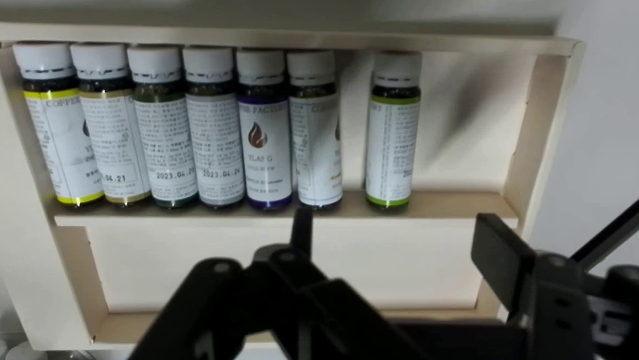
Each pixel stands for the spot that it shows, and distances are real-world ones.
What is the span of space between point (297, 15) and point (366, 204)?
0.10m

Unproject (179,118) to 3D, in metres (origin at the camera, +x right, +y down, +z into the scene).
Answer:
(-0.065, -0.029, 0.189)

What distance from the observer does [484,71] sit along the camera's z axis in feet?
0.66

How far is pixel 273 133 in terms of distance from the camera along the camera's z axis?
19.0 centimetres

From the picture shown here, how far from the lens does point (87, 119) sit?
0.616ft

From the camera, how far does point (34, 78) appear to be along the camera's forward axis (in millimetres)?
177

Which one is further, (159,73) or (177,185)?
(177,185)

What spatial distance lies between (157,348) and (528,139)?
7.69 inches

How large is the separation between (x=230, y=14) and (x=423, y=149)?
119mm

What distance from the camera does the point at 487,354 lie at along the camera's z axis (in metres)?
0.09

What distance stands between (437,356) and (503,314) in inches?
7.37

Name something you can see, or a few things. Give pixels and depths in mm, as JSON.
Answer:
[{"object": "thin divider", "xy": [452, 204], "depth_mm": 223}, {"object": "tray", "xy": [533, 125], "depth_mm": 203}]

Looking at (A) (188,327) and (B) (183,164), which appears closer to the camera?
(A) (188,327)

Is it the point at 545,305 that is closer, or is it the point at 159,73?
the point at 545,305

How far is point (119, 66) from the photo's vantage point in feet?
0.59

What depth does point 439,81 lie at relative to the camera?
20.3 centimetres

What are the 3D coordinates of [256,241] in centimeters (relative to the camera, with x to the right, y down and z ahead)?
(-3.8, 3.7, 24.2)

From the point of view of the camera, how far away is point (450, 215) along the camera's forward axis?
0.22 metres
